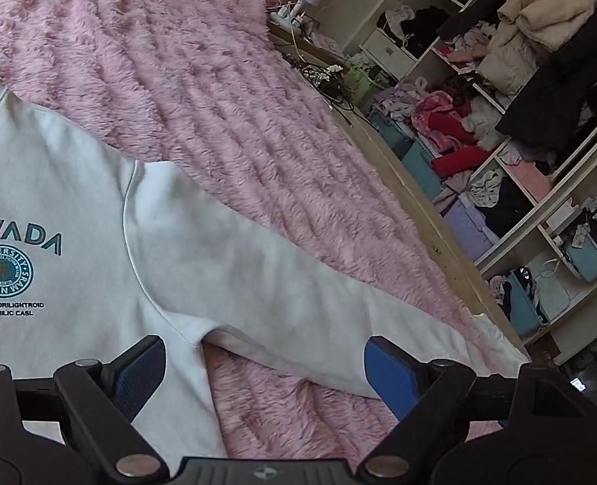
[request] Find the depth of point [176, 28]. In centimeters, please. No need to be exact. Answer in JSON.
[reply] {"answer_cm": 80}
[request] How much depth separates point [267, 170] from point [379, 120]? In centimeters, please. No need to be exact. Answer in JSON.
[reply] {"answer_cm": 179}
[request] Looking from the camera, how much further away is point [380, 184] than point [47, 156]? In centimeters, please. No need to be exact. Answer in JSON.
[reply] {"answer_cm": 52}
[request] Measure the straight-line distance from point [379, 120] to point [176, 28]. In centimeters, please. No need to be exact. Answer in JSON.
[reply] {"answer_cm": 171}
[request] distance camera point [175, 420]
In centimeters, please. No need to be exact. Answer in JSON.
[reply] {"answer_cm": 24}
